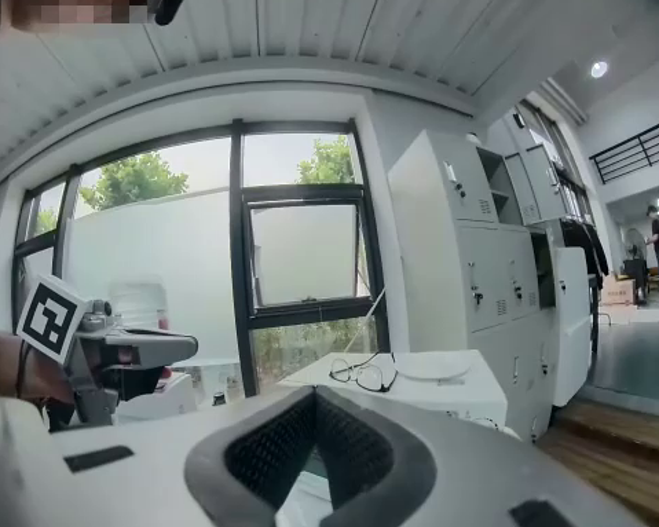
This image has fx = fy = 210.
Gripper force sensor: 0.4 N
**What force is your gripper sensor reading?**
0.4 N

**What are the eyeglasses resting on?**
A white tabletop surface

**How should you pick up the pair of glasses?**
Gently, by the frame, without touching the lenses

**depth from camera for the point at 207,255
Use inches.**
48.4

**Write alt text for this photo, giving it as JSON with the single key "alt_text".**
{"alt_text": "Wide-angle view over a gripper of a bright room with dark-framed windows, grey-white lockers and a pair of glasses on a white surface."}

